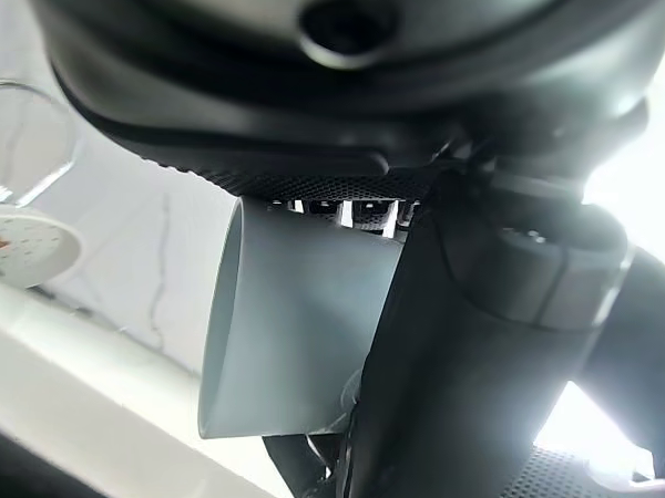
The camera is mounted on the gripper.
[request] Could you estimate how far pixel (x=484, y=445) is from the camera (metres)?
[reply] 0.067 m.
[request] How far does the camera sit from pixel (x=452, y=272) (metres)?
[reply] 0.061 m.
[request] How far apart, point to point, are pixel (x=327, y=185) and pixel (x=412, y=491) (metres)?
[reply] 0.075 m.
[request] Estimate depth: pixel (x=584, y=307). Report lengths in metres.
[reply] 0.055 m.
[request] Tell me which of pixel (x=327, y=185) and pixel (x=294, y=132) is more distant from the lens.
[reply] Pixel (x=327, y=185).
